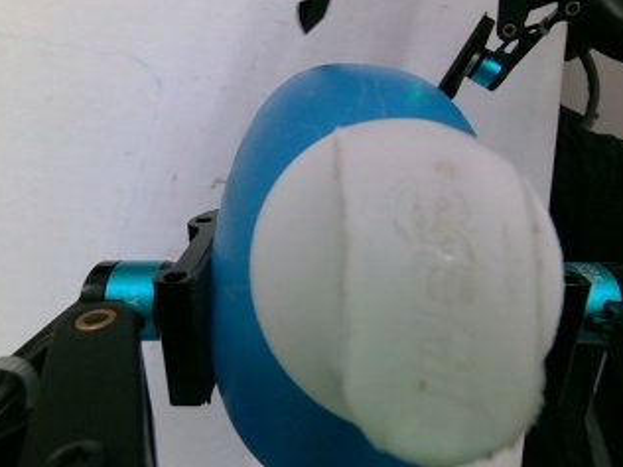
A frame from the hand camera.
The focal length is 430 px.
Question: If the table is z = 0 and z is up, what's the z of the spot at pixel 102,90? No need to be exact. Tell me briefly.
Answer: It's 0in up.

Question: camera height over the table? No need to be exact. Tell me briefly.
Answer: The camera is at 12in.

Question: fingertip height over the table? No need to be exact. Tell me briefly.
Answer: The tips are 8in up.

